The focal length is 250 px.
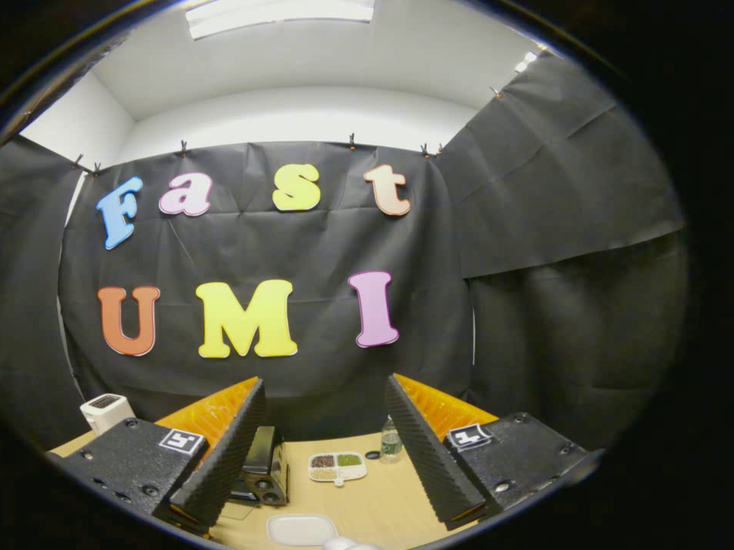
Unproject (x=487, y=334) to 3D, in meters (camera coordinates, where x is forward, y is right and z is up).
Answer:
(0.934, 0.528, -0.277)

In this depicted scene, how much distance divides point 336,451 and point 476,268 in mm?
953

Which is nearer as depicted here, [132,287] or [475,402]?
[132,287]

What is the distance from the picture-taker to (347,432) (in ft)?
2.55

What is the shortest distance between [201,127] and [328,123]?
2.272 ft

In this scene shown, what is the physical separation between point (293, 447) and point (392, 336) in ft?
1.98

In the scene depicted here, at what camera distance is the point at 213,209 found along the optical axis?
0.78 meters

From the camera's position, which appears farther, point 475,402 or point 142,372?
point 475,402

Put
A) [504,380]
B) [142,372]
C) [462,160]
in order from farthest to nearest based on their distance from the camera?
[462,160]
[504,380]
[142,372]

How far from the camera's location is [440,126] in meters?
1.29

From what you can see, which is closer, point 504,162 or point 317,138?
point 504,162

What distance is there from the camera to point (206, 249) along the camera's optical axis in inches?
29.38

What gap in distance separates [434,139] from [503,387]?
1.50m

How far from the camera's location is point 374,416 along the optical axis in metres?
0.82

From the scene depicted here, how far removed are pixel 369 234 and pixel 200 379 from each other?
35.19 inches

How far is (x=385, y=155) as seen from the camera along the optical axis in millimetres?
1074

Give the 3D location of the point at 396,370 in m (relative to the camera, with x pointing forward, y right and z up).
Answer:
(0.894, 0.129, -0.419)

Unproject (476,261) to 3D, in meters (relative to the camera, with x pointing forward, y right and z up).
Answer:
(0.967, 0.471, 0.065)

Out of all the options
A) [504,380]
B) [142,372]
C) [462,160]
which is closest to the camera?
[142,372]

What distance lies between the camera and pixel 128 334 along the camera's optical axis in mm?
537

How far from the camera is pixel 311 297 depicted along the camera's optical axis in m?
0.84

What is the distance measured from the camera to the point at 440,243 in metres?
1.05

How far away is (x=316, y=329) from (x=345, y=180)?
2.304 ft
